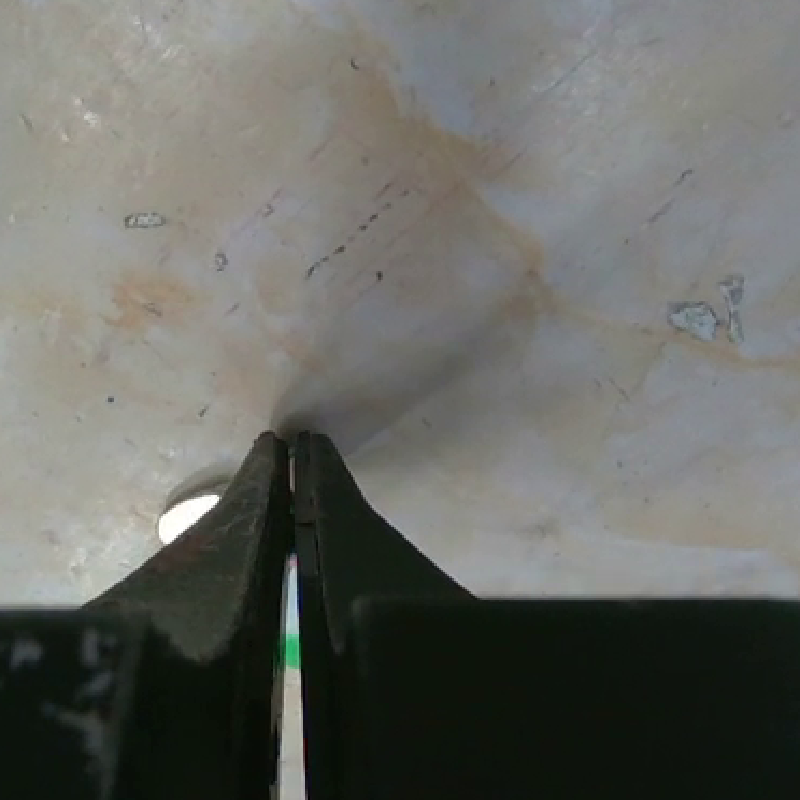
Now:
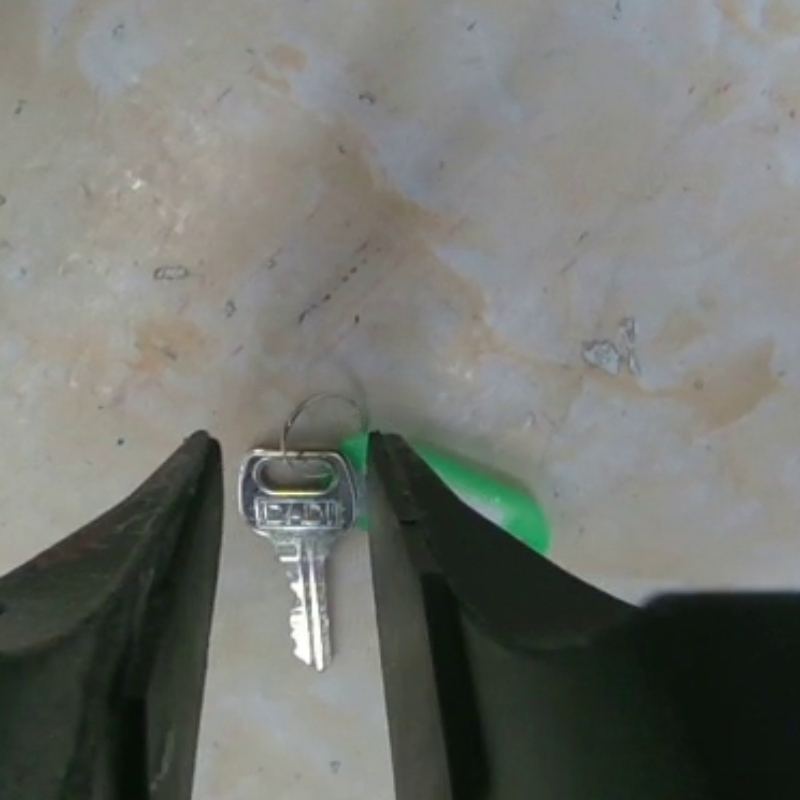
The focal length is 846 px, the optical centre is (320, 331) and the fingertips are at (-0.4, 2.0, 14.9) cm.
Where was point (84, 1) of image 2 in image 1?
out of view
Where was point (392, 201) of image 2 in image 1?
[423, 131]
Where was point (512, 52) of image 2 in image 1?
out of view
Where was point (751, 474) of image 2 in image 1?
out of view
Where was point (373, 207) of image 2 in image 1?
[397, 139]
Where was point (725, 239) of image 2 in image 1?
out of view
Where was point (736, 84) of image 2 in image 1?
out of view
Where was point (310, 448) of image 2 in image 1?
[326, 412]
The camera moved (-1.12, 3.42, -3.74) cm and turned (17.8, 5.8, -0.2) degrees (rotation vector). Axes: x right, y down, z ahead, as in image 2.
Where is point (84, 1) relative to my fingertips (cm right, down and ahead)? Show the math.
In image 1: out of view, so can't triangulate
Depth ≈ 15.0 cm
Right of the camera = (x - centre x) × depth / focal length = (84 - 320) × 15.0 / 846 = -4.2 cm
Down from the camera = (y - centre y) × depth / focal length = (1 - 331) × 15.0 / 846 = -5.9 cm
From the fingertips = (right, down, depth) - fingertips = (-4.2, -5.9, 15.0) - (-0.4, 2.0, 14.9) = (-3.8, -7.9, 0.1) cm
Between the fingers? no
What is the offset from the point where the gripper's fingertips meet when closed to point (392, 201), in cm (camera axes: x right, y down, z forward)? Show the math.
In image 1: (423, 131)
Lens distortion: small
With the camera's turn undone = (423, 131) rotated by (-17.8, -5.8, 0.2) degrees = (335, 398)
Disparity in y = 398 - 201 = 197 px
Pixels from centre = 398 - 331 = 67 px
Depth = (focal length × move down - pixels from centre × move ahead) / disparity = (846 × 3.42 - 67 × (-3.74)) / 197 = (2893.32 - (-250.58)) / 197 = 3143.9 / 197 = 16.0 cm
Right of the camera = (x - centre x) × depth / focal length = (392 - 320) × 16.0 / 846 = 1.4 cm
Down from the camera = (y - centre y) × depth / focal length = (201 - 331) × 16.0 / 846 = -2.5 cm
From the fingertips = (right, down, depth) - fingertips = (1.4, -2.5, 16.0) - (-0.4, 2.0, 14.9) = (1.8, -4.5, 1.1) cm
Between the fingers? no
